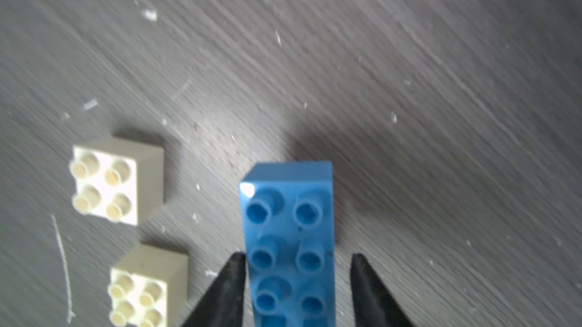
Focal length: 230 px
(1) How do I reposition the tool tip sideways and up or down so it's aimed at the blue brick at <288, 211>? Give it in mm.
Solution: left by 11 millimeters, then up by 33 millimeters
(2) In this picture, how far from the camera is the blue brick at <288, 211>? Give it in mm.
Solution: about 75 millimeters
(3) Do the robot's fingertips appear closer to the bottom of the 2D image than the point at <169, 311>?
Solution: no
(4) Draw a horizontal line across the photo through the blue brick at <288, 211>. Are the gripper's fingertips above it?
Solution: no
